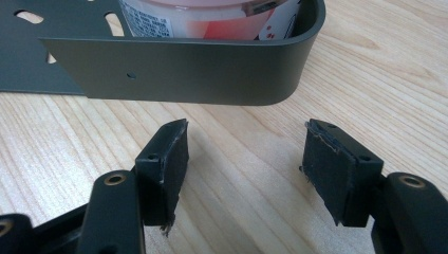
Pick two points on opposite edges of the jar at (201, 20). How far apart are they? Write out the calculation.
Real size ≈ 7.7 cm
Opposite edges: (126, 20), (295, 20)
Size in the image = 295 - 126 = 169 px
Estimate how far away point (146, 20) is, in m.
0.09
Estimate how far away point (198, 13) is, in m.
0.08
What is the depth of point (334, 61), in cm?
14.0
